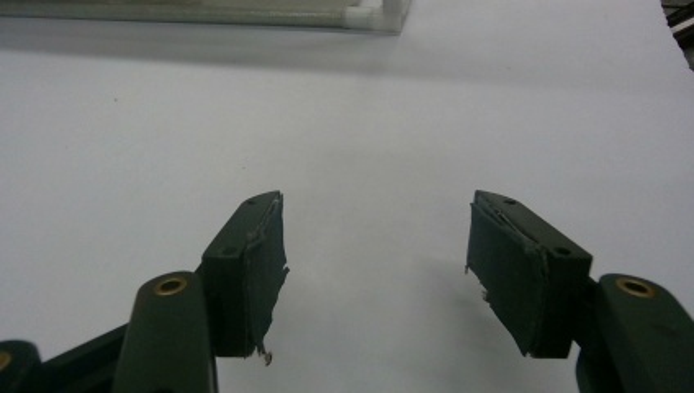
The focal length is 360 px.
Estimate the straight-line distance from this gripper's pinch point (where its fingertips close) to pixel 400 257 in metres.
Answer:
0.026

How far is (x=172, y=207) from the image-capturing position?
15.6 cm

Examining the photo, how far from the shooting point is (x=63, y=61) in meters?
0.238

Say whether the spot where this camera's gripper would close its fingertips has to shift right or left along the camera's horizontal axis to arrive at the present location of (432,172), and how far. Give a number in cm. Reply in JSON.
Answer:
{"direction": "right", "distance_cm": 2.8}

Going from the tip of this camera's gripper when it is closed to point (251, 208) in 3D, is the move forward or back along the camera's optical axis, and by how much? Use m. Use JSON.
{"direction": "back", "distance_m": 0.025}

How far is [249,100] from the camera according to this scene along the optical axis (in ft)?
0.624

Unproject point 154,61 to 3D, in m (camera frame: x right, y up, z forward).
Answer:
(-0.121, 0.085, 0.223)

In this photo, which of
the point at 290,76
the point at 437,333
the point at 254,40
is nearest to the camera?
the point at 437,333

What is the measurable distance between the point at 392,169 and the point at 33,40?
288mm

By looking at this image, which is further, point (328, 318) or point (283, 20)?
point (283, 20)

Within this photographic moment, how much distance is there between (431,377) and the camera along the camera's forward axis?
10.8 cm

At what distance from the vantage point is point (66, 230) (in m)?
0.156

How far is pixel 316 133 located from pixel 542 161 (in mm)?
100

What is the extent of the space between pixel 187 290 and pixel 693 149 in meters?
0.188

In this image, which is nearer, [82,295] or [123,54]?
[82,295]

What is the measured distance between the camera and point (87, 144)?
18.7 cm

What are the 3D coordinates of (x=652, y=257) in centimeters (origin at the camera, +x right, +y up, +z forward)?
(10.4, -2.1, 12.0)

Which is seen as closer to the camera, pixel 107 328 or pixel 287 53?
pixel 107 328

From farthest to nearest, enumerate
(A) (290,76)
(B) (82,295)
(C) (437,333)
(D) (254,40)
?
(D) (254,40)
(A) (290,76)
(B) (82,295)
(C) (437,333)

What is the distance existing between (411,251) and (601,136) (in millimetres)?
98

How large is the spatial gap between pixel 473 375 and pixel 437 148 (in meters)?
0.091

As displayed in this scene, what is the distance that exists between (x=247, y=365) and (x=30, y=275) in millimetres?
105

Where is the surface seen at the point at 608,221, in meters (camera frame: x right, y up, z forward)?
(0.095, -0.009, 0.129)

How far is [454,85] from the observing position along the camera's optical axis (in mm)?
178

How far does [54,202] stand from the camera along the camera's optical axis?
0.547 ft

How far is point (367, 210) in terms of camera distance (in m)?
0.143

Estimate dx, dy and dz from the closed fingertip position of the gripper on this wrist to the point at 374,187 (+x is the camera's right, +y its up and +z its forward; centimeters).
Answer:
(0.3, 1.0, 3.7)
